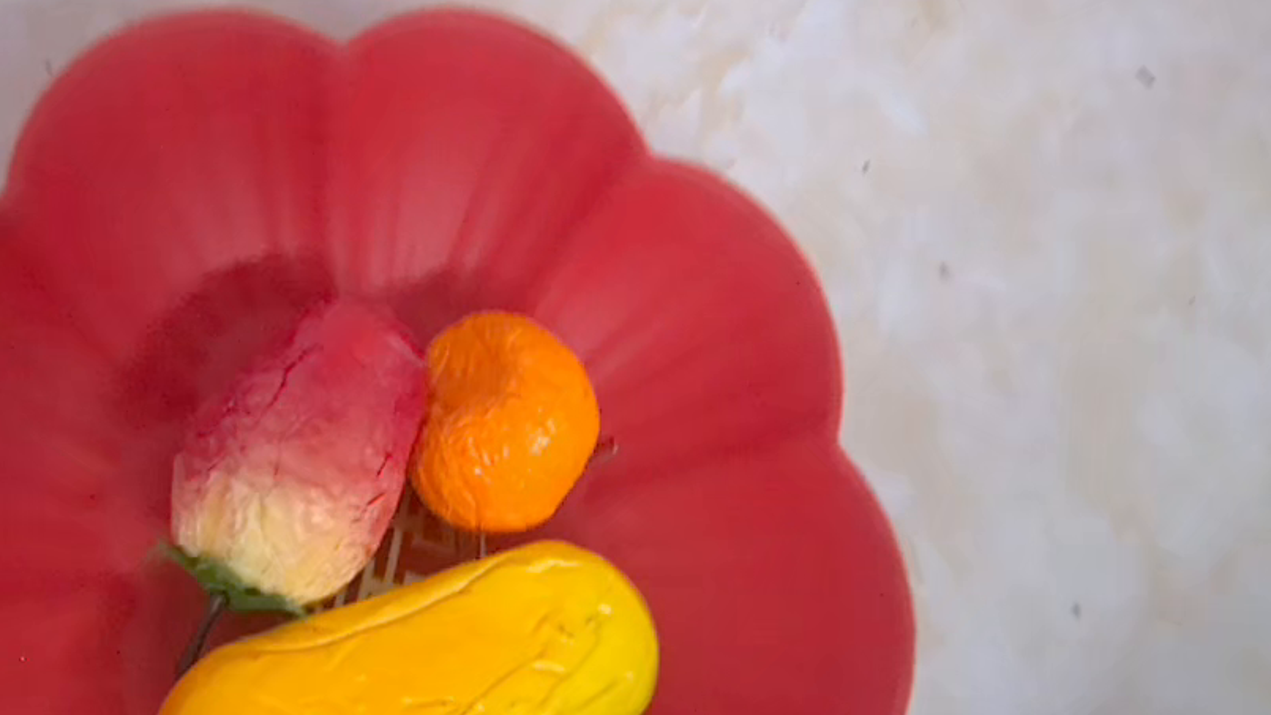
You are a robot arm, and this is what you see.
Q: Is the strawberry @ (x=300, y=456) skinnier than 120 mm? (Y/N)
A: Y.
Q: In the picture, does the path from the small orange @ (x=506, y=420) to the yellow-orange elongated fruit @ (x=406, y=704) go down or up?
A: down
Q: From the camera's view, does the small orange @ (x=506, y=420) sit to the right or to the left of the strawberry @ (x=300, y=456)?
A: right
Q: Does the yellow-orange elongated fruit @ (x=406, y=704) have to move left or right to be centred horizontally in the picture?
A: right
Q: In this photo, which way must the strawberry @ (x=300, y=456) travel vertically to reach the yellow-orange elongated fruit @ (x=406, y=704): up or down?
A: down
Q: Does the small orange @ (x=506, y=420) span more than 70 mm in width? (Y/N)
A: N.
